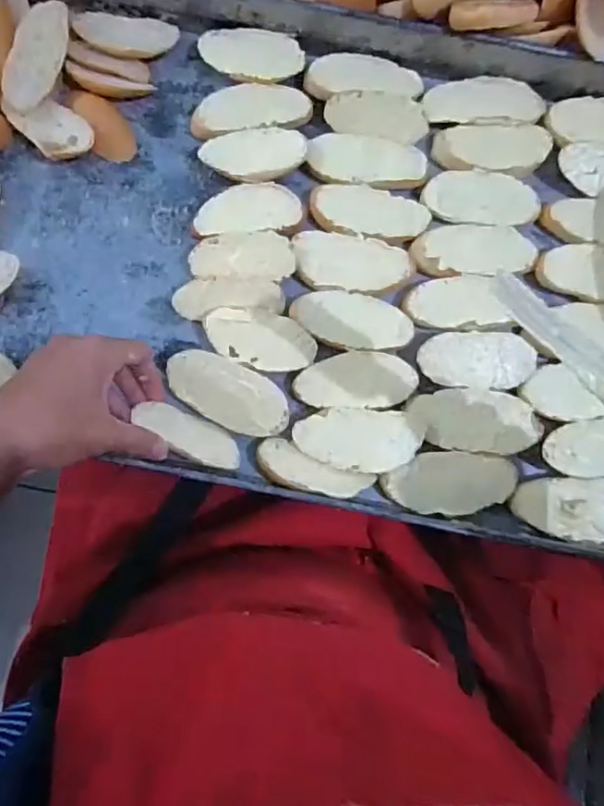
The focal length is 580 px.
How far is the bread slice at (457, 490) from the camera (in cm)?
41.0
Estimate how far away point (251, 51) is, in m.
0.460
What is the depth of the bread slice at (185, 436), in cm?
41.0
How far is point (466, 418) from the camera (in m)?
0.414
